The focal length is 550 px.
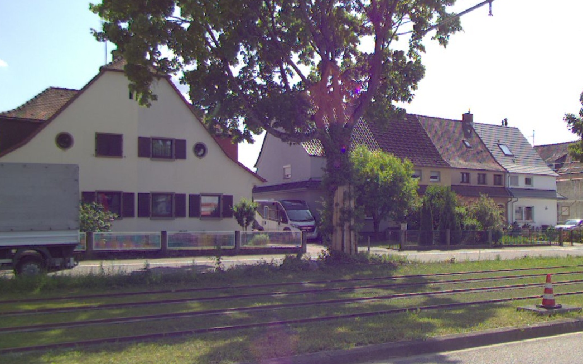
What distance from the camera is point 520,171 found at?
155 ft

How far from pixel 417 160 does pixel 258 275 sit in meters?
30.4

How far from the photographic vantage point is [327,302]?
9692 millimetres

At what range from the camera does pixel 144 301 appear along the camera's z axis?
9.99 m

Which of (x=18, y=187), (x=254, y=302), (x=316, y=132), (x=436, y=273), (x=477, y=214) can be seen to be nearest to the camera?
(x=254, y=302)

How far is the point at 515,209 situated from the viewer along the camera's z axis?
4742cm

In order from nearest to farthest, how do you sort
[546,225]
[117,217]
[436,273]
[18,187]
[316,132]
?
[18,187]
[436,273]
[316,132]
[117,217]
[546,225]

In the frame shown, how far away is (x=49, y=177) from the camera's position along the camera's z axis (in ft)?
45.1

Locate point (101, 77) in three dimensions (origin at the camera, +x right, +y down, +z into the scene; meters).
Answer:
(-9.22, -4.90, 27.85)

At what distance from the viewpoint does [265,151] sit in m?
43.9

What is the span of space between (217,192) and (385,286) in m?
19.6

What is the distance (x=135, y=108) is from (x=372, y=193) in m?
14.8

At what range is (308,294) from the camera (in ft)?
35.1

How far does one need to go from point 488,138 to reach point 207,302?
44.7m

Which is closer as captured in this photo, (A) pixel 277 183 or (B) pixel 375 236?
(B) pixel 375 236

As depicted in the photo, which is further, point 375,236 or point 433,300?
point 375,236

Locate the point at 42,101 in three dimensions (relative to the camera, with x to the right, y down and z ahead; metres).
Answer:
(-12.71, -3.92, 29.35)

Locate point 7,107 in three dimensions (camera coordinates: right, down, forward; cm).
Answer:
(-1372, -342, 2784)

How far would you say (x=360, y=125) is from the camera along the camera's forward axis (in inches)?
1676

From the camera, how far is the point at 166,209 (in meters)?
29.1

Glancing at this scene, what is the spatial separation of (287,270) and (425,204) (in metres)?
16.9

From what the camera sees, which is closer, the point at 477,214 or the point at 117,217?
the point at 117,217

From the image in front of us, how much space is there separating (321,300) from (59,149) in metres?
20.8
